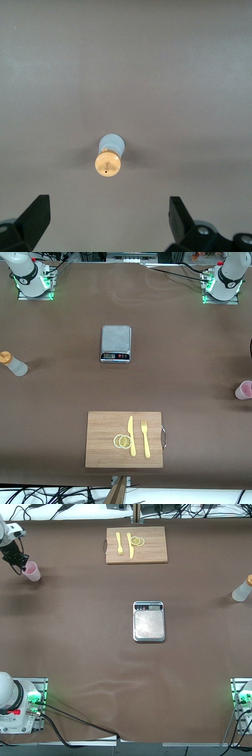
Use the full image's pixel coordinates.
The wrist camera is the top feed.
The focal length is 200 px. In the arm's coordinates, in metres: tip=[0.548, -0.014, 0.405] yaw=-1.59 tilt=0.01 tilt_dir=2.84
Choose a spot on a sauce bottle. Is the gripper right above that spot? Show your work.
Sauce bottle: at (110, 156)
Going straight down, the gripper lands at: (119, 129)
Offset right in the image: about -0.017 m
Offset up in the image: about -0.031 m
Image right, in the arm's axes = (cos(yaw), sin(yaw)) = (cos(-1.59), sin(-1.59)) = (-0.019, -1.000)
Image up, in the arm's axes = (-sin(yaw), cos(yaw)) = (1.000, -0.019)
Move = offset right * image right + offset up * image up = -0.017 * (-0.019, -1.000) + (-0.031) * (1.000, -0.019) = (-0.031, 0.018) m
Goal = tip + move = (0.548, -0.014) + (-0.031, 0.018) = (0.517, 0.004) m
Distance to move = sqrt((-0.031)^2 + 0.018^2) = 0.036 m
Lined up (within 0.02 m)? 0.036 >= 0.02, so no
